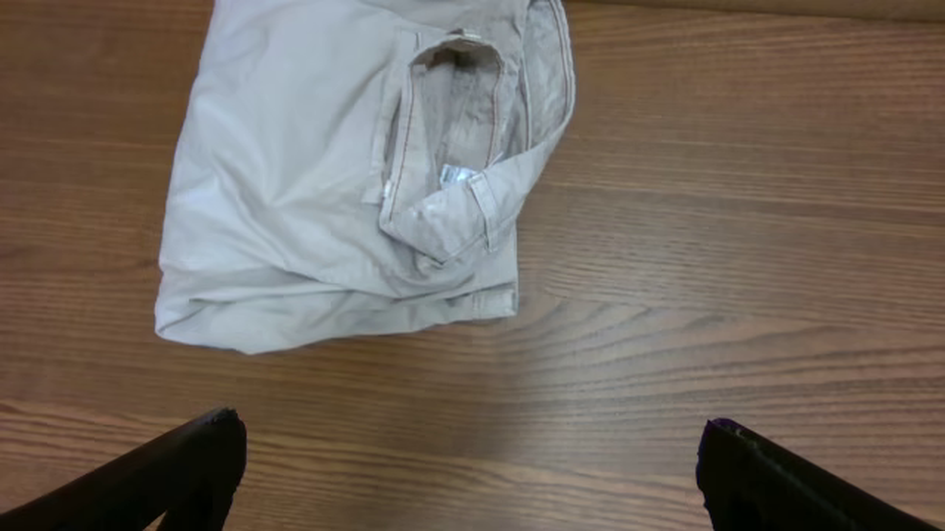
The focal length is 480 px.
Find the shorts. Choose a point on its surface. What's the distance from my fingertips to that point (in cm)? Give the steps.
Where the fingertips would meet: at (469, 436), depth ~ 9.5 cm
Shorts: at (312, 193), depth ~ 35.3 cm
Ahead = object depth - fingertip depth = 35.3 - 9.5 = 25.8 cm
Right of the fingertips ~ -11.8 cm
Down from the fingertips ~ -8.7 cm
Straight-line distance = sqrt(ahead**2 + right**2 + down**2) = sqrt(25.8**2 + (-11.8)**2 + (-8.7)**2) = 29.7 cm
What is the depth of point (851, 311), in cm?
35.3
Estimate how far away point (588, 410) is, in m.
0.350
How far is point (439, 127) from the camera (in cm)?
33.0
